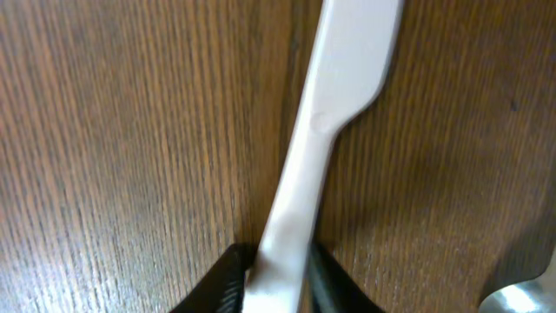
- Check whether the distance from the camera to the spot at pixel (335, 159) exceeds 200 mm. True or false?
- false
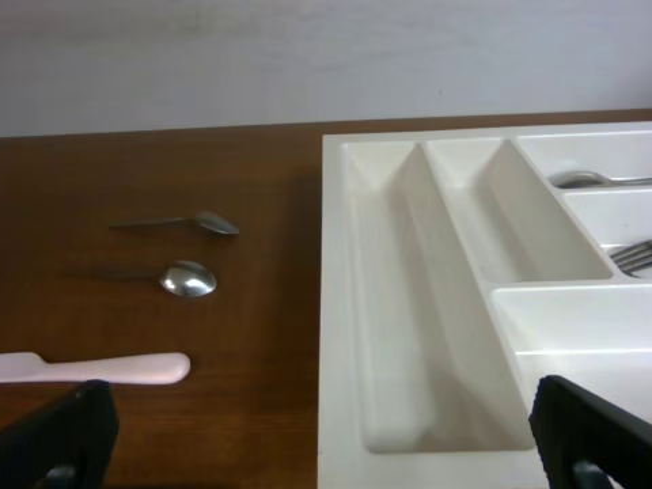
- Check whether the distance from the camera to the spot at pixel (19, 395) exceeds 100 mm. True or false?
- true
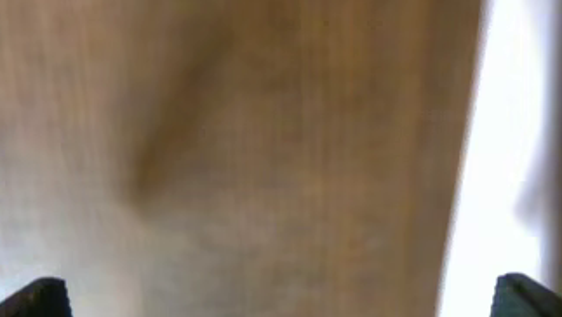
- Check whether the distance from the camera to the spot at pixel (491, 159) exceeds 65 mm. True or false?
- true
